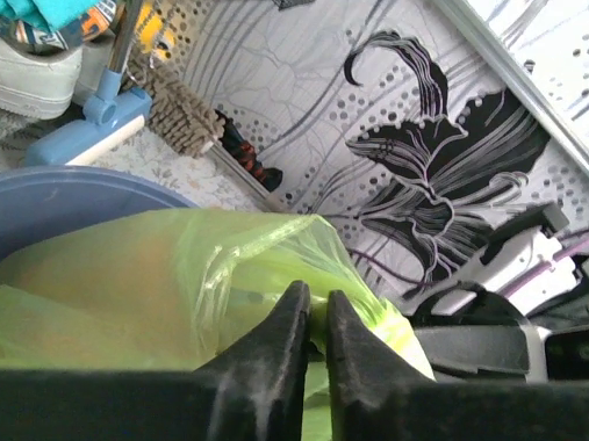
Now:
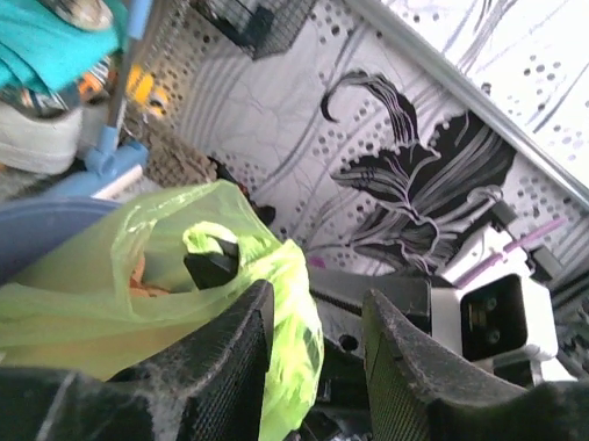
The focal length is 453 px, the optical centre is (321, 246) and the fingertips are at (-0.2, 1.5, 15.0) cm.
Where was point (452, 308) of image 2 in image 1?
[537, 348]
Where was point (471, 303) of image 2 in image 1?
[561, 347]
